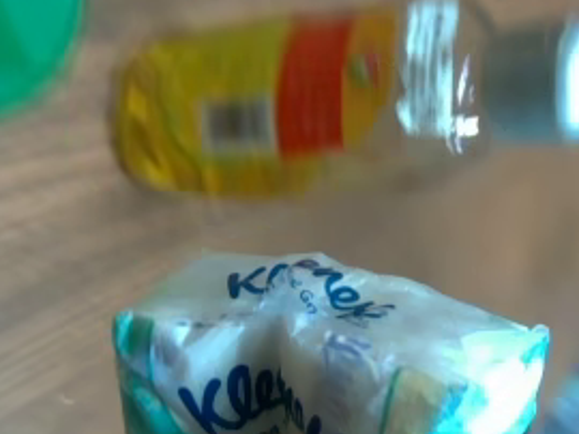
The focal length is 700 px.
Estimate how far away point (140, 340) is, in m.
0.088
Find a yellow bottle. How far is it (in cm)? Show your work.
Position in the image: (284, 106)
Endpoints: (344, 10), (375, 182)
Apparent span = √((375 - 344)² + (182 - 10)²) = 175 px
Actual span ≈ 5.2 cm
Distance from the camera = focal length × actual span / apparent span = 700 × 5.2 / 175 = 20.8 cm
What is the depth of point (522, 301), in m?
0.627
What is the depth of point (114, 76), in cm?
25.3
